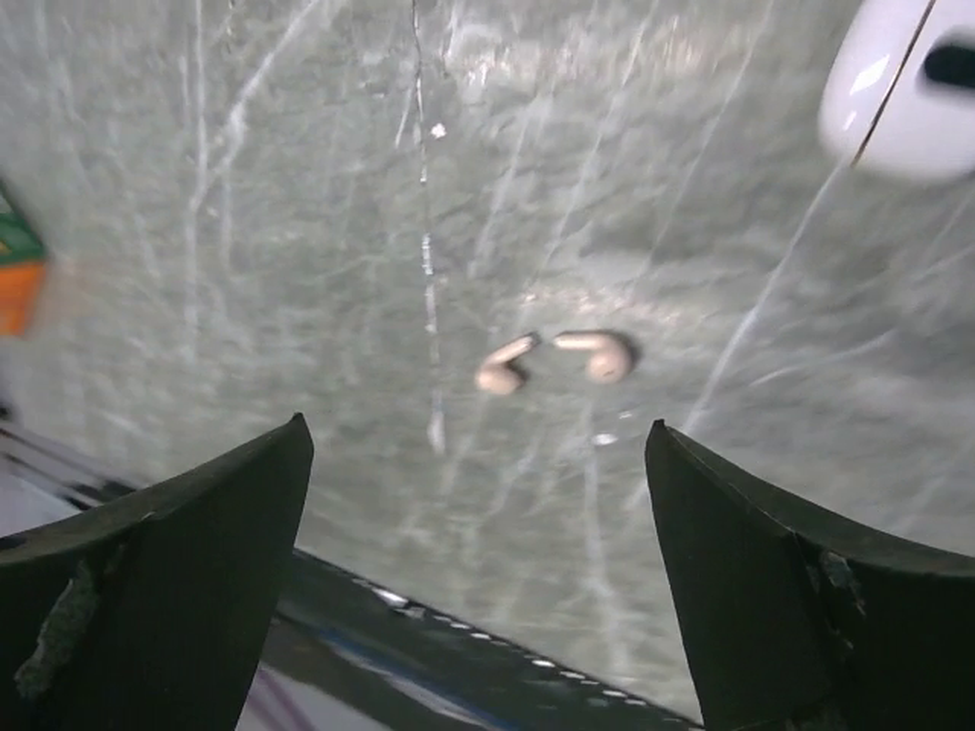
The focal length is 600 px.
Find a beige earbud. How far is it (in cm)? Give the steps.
Position in the image: (611, 364)
Opposite edges: (576, 330), (623, 375)
Apparent size = √((623 − 576)² + (375 − 330)²) = 65 px
Actual size ≈ 2.6 cm
Depth = focal length × actual size / apparent size = 600 × 2.6 / 65 = 24.0 cm
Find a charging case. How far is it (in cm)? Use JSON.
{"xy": [899, 98], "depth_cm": 14.6}
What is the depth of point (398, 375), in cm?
29.6
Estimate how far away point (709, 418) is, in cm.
22.3
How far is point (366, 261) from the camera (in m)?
0.282
